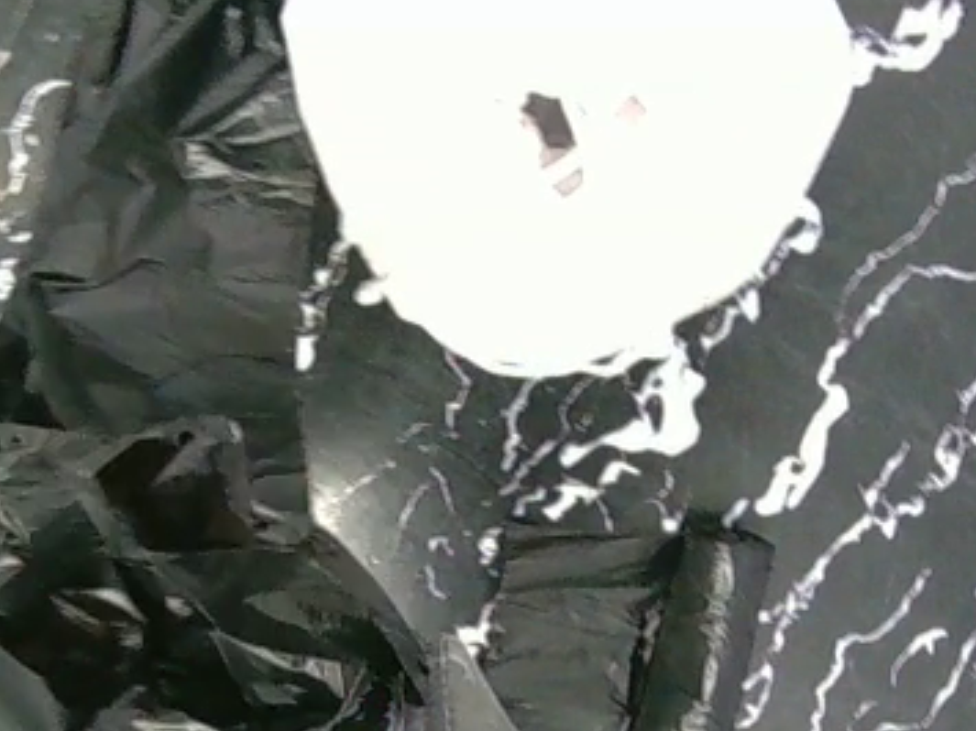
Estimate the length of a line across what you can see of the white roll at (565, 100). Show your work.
Actual size ≈ 13.2 cm
Opposite edges: (330, 187), (833, 2)
Size in pixels = √((833 - 330)² + (187 - 2)²) = 536 px
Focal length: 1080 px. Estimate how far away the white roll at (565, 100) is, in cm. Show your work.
Depth = focal length × actual size / size in pixels = 1080 × 13.2 / 536 = 26.6 cm
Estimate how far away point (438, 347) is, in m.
0.375
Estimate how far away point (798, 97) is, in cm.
27.0
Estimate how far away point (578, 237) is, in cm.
28.3
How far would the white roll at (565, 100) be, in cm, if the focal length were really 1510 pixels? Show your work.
Depth = focal length × actual size / size in pixels = 1510 × 13.2 / 536 = 37.2 cm
